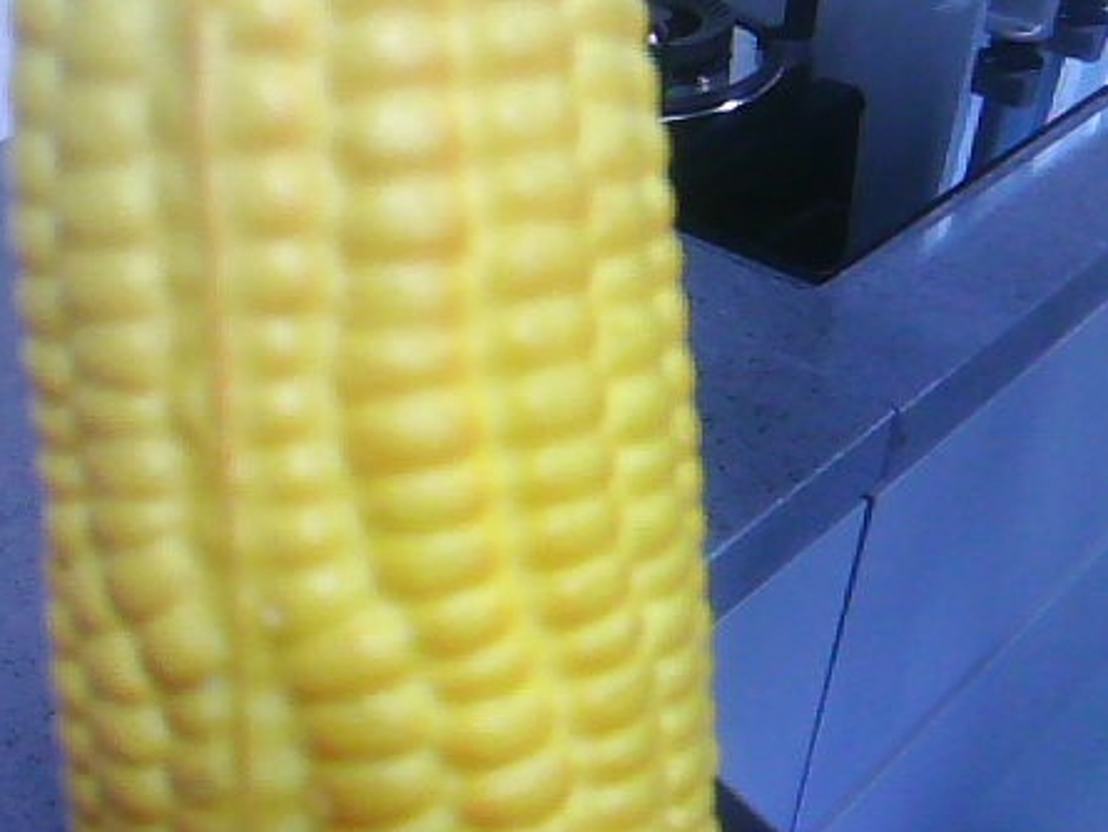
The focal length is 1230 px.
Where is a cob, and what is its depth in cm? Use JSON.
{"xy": [387, 571], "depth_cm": 7.2}
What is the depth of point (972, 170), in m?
0.765
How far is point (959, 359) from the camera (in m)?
0.638
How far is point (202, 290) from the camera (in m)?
0.069
